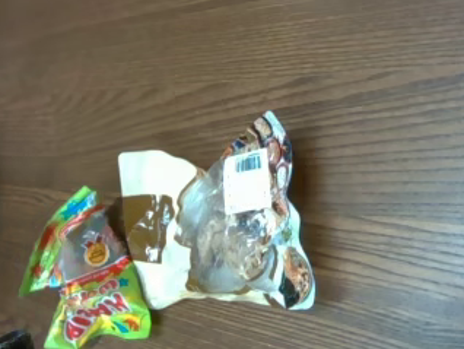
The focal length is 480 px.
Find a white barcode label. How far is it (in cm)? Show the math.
Position in the image: (247, 178)
Opposite edges: (244, 153), (249, 209)
Apparent size = sqrt((249 - 244)^2 + (209 - 153)^2) = 56 px
True size ≈ 4.5 cm
Depth = focal length * true size / apparent size = 480 * 4.5 / 56 = 38.6 cm
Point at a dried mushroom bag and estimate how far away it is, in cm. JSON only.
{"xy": [215, 241], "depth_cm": 40.7}
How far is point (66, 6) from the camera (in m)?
0.632
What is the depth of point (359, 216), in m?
0.383
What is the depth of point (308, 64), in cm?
42.8
